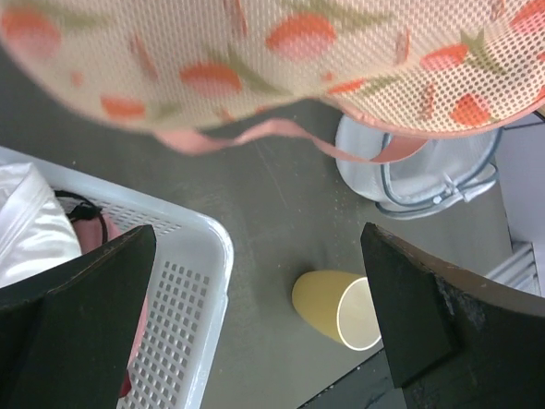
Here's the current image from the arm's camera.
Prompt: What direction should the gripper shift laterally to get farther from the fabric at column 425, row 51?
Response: Left.

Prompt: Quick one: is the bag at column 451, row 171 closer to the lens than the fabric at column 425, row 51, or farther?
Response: Farther.

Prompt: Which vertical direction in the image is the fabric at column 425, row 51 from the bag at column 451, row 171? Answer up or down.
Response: Up.

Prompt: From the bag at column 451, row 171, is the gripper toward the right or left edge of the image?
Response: Left.

